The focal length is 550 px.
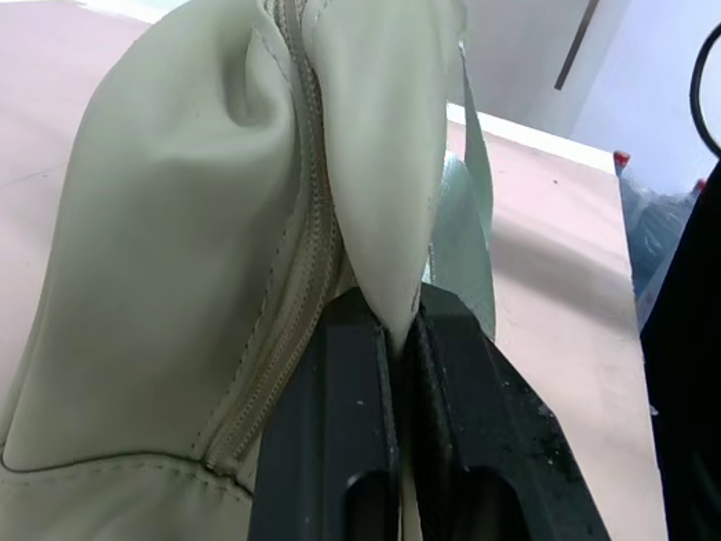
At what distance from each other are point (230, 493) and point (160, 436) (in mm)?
16

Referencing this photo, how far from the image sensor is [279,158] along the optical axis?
0.09 meters

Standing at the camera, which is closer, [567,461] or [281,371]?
[567,461]

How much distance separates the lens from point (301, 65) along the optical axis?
91 millimetres

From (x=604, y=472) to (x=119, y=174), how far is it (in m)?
0.24

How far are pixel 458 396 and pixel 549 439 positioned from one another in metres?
0.01

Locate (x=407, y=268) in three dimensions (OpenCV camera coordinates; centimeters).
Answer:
(0.7, 0.0, 7.7)

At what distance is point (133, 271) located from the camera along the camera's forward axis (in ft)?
0.28

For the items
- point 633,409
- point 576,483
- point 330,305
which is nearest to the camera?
point 576,483

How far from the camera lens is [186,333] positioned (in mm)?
90

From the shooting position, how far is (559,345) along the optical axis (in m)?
0.32

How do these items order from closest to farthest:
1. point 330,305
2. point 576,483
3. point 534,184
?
1. point 576,483
2. point 330,305
3. point 534,184

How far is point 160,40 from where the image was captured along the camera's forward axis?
0.10m

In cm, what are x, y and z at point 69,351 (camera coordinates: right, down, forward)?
(-4.8, 1.3, 8.7)

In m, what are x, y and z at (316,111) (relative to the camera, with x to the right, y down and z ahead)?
(-0.007, -0.026, 0.088)

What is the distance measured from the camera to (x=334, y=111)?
8.4 cm

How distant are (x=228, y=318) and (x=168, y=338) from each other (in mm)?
10

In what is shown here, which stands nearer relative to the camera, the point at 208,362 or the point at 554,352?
the point at 208,362

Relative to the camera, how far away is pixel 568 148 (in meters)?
0.71

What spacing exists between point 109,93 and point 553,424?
0.09 meters

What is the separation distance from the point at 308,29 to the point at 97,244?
0.166ft

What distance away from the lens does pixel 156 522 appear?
3.88 inches

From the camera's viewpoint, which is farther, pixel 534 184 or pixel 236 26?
pixel 534 184
